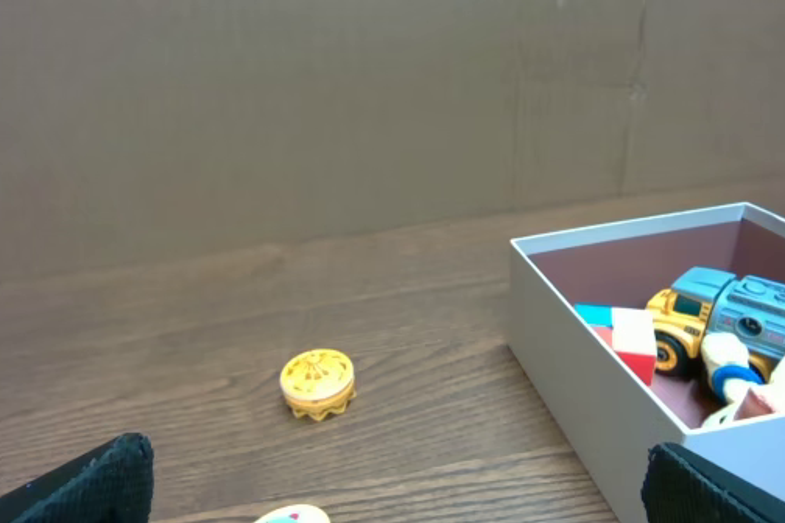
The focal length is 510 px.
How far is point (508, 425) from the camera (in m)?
0.326
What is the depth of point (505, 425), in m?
0.326
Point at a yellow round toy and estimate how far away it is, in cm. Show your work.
Position in the image: (318, 374)
Edges: (284, 396), (352, 373)
Span in pixels = sqrt((352 - 284)^2 + (396 - 373)^2) = 72 px
Actual span: about 4.7 cm
Depth = focal length * actual span / span in pixels = 510 * 4.7 / 72 = 33.3 cm
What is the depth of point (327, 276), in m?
0.524
